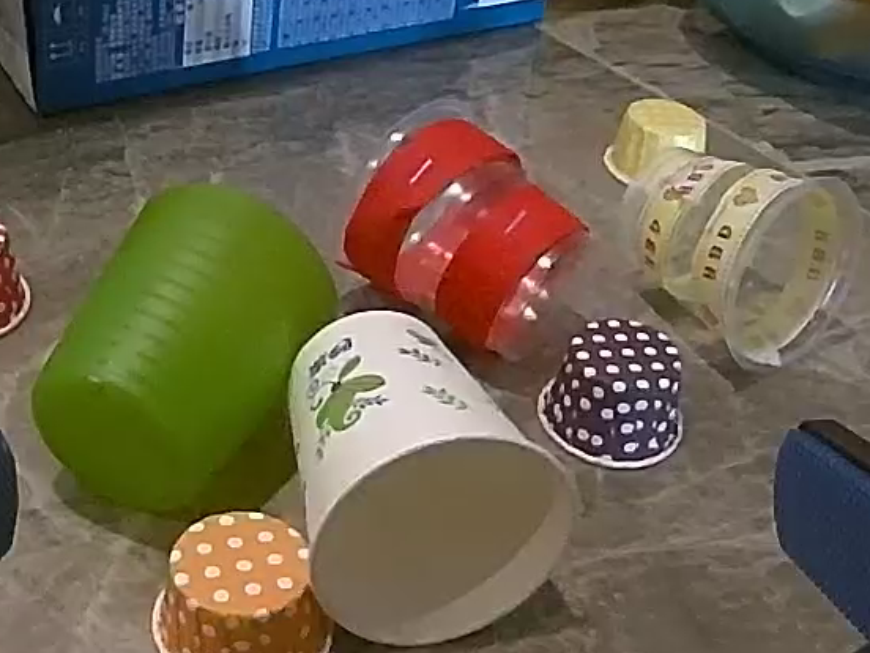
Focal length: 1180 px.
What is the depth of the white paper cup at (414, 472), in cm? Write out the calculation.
Physical size ≈ 6.5 cm
Opposite edges: (311, 571), (493, 397)
Size in pixels = √((493 − 311)² + (571 − 397)²) = 252 px
Distance from the camera = focal length × physical size / size in pixels = 1180 × 6.5 / 252 = 30.4 cm
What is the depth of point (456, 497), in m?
0.29
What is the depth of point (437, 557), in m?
0.30
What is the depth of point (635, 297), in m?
0.46
